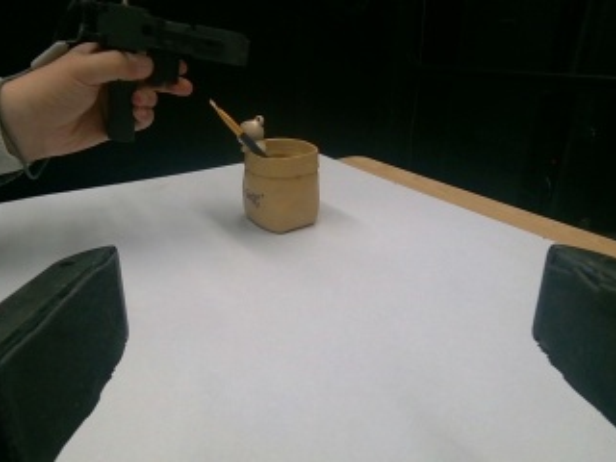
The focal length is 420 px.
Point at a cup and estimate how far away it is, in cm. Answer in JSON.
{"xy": [280, 178], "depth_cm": 39.1}
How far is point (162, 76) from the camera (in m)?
0.362
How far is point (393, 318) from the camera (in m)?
0.289
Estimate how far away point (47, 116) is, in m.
0.333
